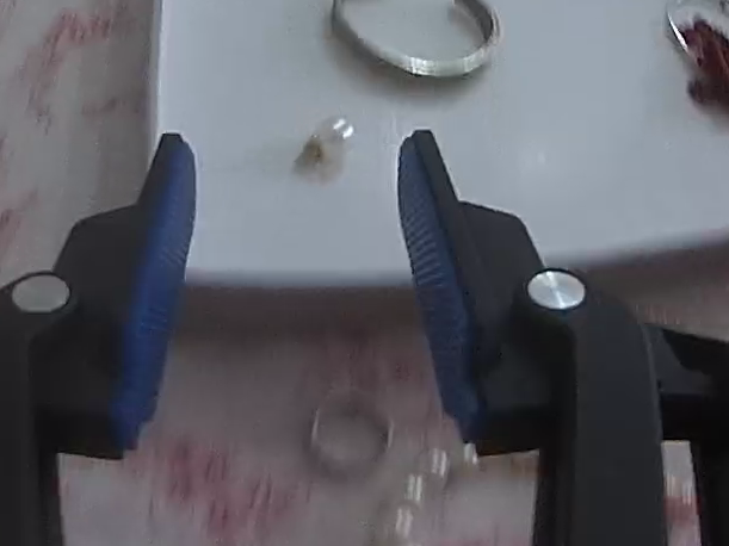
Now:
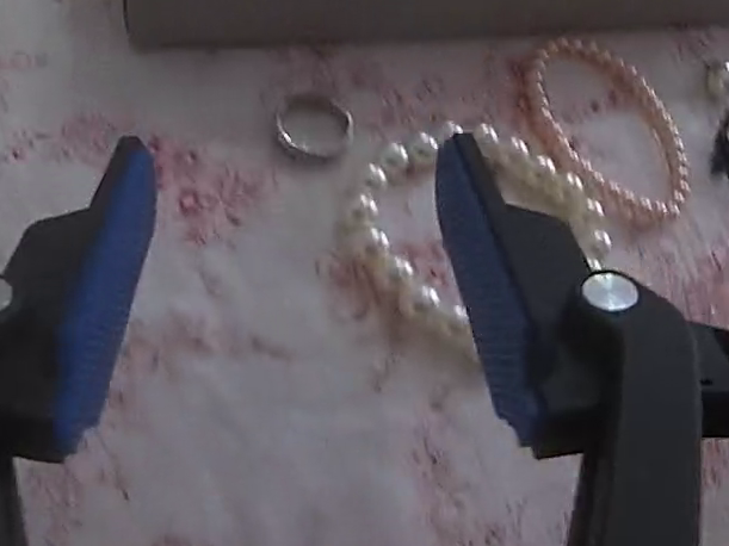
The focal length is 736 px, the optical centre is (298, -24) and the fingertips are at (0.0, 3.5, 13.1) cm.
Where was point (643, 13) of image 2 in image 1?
[704, 270]
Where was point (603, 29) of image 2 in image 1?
[659, 283]
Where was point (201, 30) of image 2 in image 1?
[231, 312]
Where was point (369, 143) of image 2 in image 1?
[409, 449]
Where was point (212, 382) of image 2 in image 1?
out of view
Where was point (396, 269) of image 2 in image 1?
out of view
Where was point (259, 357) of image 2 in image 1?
out of view
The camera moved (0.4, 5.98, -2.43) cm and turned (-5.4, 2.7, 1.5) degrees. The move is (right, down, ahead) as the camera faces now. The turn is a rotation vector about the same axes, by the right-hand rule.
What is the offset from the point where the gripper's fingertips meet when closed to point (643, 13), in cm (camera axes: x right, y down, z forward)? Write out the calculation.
Match in image 1: (704, 270)
Lens distortion: too large to triangulate
Depth ≈ 23.5 cm
Right of the camera ≈ 12.0 cm
Down from the camera ≈ 1.3 cm
Offset = (right, down, depth) - fingertips = (12.0, 1.3, 23.5) - (0.0, 3.5, 13.1) = (12.0, -2.2, 10.4) cm
Between the fingers? no
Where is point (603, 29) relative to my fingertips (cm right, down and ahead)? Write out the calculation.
Match in image 1: (659, 283)
Lens distortion: too large to triangulate
Depth ≈ 23.7 cm
Right of the camera ≈ 10.5 cm
Down from the camera ≈ 1.8 cm
Offset = (right, down, depth) - fingertips = (10.5, 1.8, 23.7) - (0.0, 3.5, 13.1) = (10.5, -1.7, 10.6) cm
Between the fingers? no
